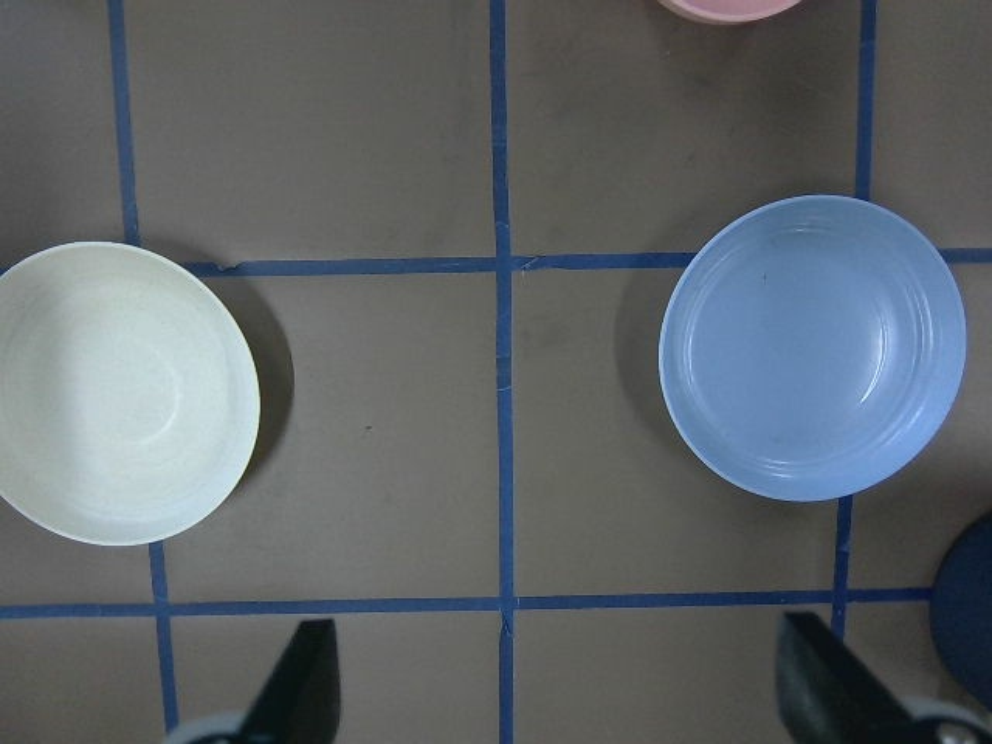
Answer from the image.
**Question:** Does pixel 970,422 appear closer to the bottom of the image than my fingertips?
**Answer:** No

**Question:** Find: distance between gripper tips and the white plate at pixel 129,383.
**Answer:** 42.4 cm

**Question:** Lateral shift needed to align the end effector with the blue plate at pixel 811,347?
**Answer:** 19.8 cm to the right

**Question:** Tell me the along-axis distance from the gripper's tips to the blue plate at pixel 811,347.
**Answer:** 33.5 cm

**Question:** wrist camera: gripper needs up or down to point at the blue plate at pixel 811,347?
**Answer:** Up

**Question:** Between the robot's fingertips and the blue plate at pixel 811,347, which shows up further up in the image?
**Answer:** The blue plate at pixel 811,347

